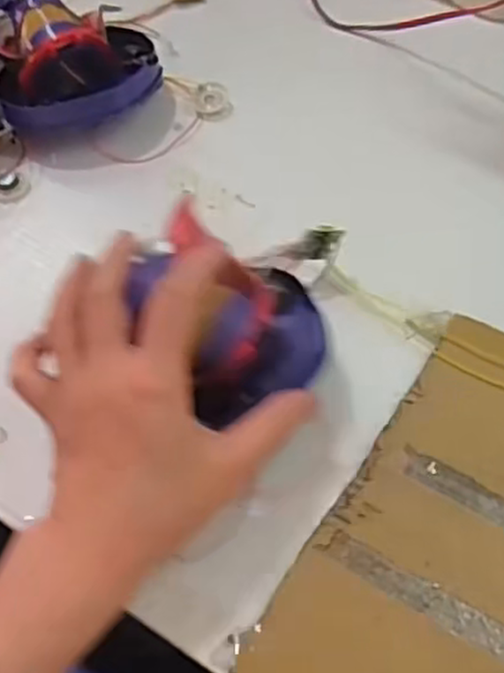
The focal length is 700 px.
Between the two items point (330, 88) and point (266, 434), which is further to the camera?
point (330, 88)

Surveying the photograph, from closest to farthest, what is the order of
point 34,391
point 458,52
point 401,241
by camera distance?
point 34,391 → point 401,241 → point 458,52

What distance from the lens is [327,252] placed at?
411 mm

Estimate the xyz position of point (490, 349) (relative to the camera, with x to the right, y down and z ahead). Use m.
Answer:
(0.129, 0.007, 0.374)

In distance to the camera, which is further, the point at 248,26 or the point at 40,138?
the point at 248,26

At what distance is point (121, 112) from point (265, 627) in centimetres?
35.1

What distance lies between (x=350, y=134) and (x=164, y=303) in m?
0.255

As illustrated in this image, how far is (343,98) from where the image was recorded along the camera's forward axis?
1.717 feet

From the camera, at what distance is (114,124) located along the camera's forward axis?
50.5 cm

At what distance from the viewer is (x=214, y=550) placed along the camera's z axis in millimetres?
332

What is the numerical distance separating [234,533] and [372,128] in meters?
0.311

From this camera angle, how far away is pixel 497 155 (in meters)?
0.473

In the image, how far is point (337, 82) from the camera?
0.531 m

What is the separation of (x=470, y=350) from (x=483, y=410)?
0.123 feet

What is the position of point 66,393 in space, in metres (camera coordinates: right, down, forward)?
(-0.082, 0.026, 0.317)

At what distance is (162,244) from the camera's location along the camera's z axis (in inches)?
14.40

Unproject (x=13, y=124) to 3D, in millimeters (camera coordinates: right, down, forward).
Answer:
(-156, -138, 487)

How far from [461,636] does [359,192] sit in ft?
0.958

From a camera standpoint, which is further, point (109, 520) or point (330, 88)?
point (330, 88)

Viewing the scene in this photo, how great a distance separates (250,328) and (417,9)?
1.156 ft

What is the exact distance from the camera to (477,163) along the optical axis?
475 millimetres

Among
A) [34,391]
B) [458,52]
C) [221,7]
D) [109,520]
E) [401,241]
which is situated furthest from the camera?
[221,7]

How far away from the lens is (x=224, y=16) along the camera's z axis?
572mm
